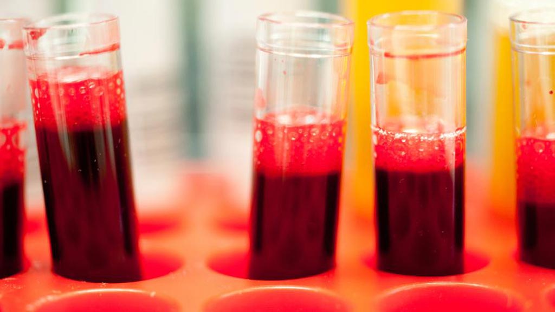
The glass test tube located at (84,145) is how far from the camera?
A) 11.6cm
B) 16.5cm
B)
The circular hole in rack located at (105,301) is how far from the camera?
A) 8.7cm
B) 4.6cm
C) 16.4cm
C)
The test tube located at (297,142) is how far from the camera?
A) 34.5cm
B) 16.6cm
B)
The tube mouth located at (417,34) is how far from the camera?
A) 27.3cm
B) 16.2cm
B)
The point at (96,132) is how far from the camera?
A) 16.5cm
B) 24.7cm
A)
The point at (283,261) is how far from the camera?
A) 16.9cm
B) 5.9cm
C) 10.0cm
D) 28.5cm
A)
